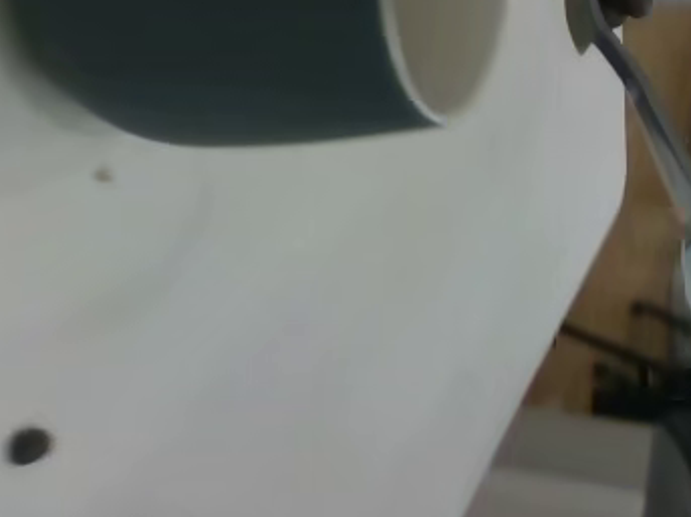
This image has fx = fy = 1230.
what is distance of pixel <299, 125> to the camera Its depth is about 25.0cm.
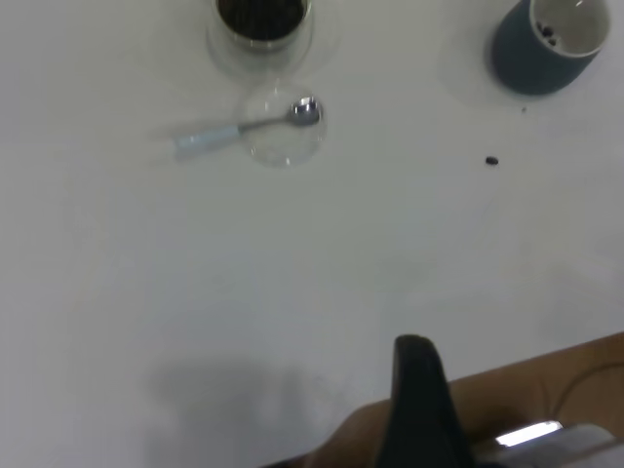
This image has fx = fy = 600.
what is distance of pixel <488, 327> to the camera Its depth is about 57.8cm.
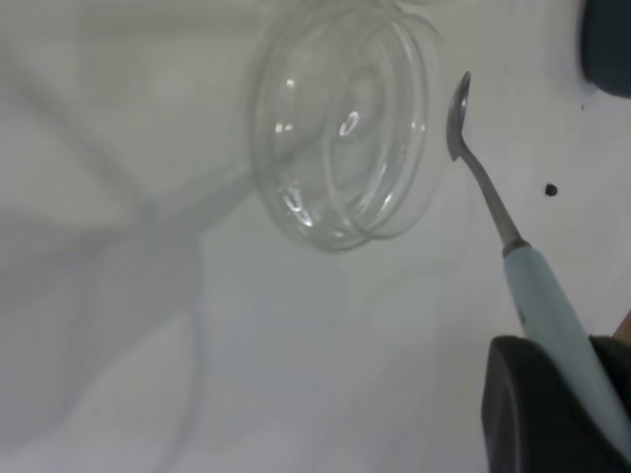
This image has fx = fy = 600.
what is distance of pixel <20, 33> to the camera Its depth is about 13.3cm.
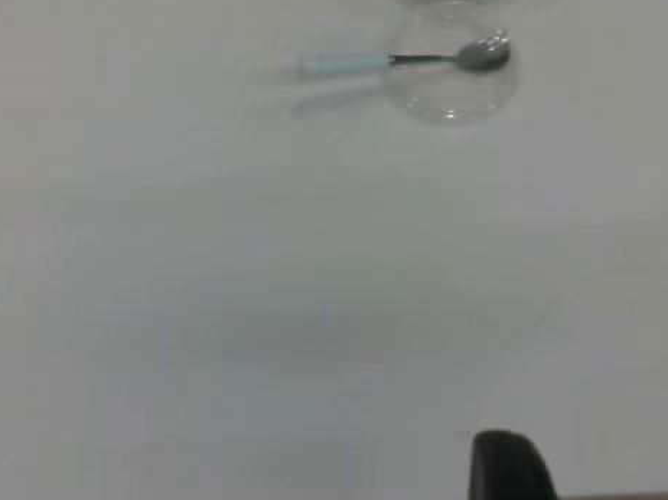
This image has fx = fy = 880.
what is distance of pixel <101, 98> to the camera Its depth is about 56.7cm.
